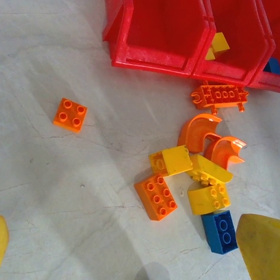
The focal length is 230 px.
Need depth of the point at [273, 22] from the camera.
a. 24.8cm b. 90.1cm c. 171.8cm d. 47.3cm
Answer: d
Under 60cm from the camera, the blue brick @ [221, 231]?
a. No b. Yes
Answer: b
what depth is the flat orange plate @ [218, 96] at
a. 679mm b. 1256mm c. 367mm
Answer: c
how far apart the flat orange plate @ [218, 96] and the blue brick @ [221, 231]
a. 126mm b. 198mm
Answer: b
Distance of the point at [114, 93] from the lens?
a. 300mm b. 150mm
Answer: a
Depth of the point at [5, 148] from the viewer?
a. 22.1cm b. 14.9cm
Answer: a
